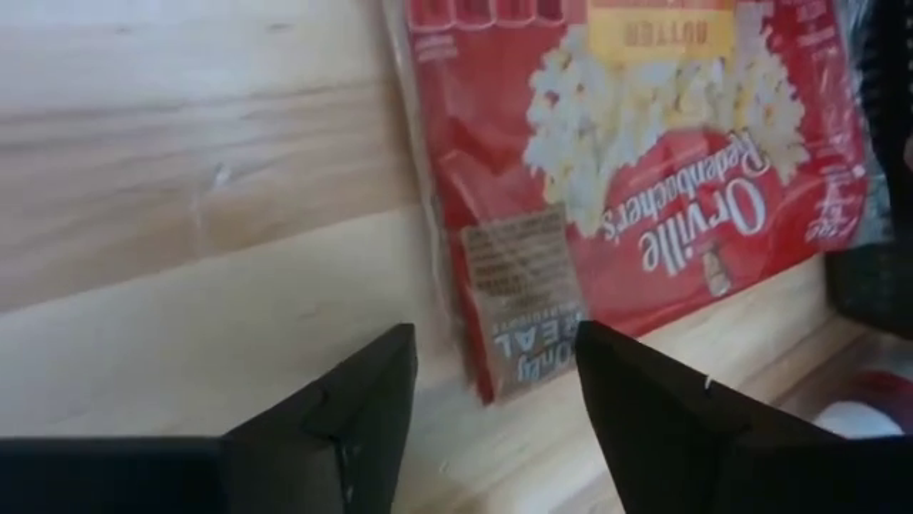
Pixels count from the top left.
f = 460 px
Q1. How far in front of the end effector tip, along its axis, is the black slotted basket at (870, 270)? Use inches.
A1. 3.5 in.

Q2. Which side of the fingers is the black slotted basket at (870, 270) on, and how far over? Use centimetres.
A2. Right 16.7 cm.

